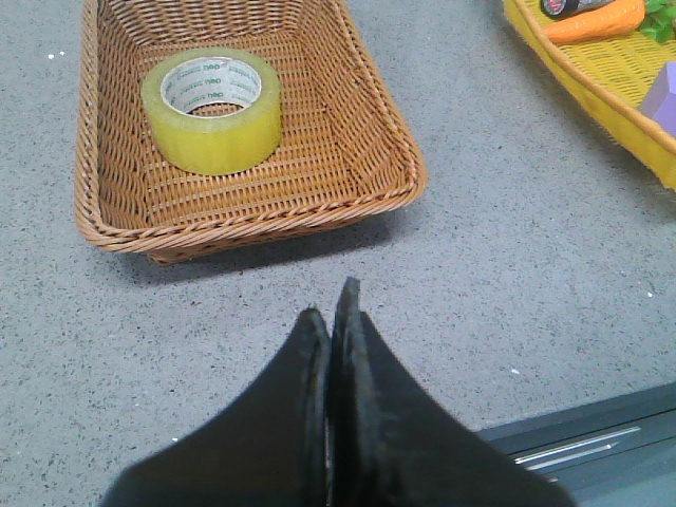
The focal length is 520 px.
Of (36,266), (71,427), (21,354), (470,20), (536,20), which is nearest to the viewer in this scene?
(71,427)

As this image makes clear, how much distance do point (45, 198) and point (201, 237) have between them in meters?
0.179

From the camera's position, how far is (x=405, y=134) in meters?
0.404

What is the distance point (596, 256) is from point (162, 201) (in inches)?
13.98

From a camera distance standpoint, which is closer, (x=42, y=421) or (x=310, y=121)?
(x=42, y=421)

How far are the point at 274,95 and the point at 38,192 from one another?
209 mm

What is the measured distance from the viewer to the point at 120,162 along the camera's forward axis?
0.409 metres

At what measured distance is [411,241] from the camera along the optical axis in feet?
1.387

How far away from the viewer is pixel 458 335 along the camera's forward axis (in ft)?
1.225

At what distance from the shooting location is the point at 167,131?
15.91 inches

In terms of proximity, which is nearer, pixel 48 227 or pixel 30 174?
pixel 48 227

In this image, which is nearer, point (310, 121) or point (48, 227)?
point (48, 227)

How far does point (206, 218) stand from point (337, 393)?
32.4 centimetres

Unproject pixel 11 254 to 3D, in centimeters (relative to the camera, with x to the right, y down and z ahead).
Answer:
(-24.5, 1.8, 39.1)

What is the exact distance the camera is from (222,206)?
0.416 meters

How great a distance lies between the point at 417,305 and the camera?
386 mm

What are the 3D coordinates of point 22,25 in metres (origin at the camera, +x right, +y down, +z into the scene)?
(-0.348, -0.225, 0.574)

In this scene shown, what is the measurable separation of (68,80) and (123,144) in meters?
0.154

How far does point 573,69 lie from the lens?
18.77 inches

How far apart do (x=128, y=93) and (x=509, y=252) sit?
14.38 inches

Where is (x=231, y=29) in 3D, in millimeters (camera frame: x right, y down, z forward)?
(-116, -217, 563)

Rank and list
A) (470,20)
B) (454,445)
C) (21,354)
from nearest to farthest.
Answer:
1. (454,445)
2. (21,354)
3. (470,20)

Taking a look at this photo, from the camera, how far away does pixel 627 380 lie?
360 millimetres
